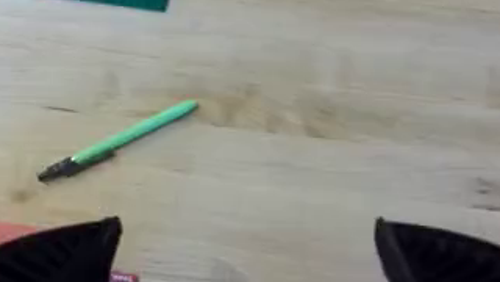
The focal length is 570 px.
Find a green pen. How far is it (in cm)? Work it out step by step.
Pixel: (119, 141)
Edge pixels: (40, 181), (197, 103)
Size in the image = √((197 - 40)² + (181 - 103)²) = 175 px
True size ≈ 14.7 cm
Distance from the camera = focal length · true size / size in the image = 570 · 14.7 / 175 = 47.9 cm
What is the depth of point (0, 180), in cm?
48.6
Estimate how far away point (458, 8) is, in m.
0.52
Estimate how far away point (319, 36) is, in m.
0.52
